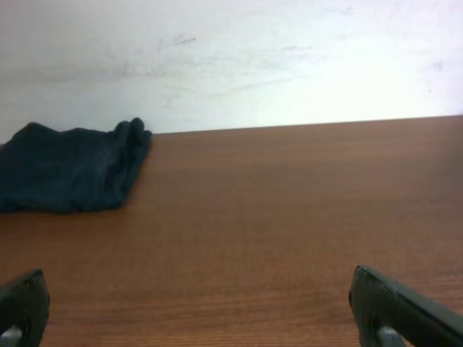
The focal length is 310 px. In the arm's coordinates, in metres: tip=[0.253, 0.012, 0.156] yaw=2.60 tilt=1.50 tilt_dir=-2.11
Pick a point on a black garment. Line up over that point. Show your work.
Black garment: pixel (56, 172)
Spot straight below the gripper: below the picture
Error right in the picture ~ -0.231 m
Error up in the picture ~ 0.349 m
Picture right, in the arm's axes = (cos(yaw), sin(yaw)) = (cos(2.60), sin(2.60)) = (-0.857, 0.516)
Picture up, in the arm's axes = (-sin(yaw), cos(yaw)) = (-0.516, -0.857)
Move = error right * picture right + error up * picture up = -0.231 * (-0.857, 0.516) + 0.349 * (-0.516, -0.857) = (0.018, -0.418) m
Goal = tip + move = (0.253, 0.012) + (0.018, -0.418) = (0.271, -0.406) m
Distance to move = sqrt(0.018**2 + (-0.418)**2) = 0.418 m
Lined up before the move (within 0.02 m)? 0.418 >= 0.02, so no
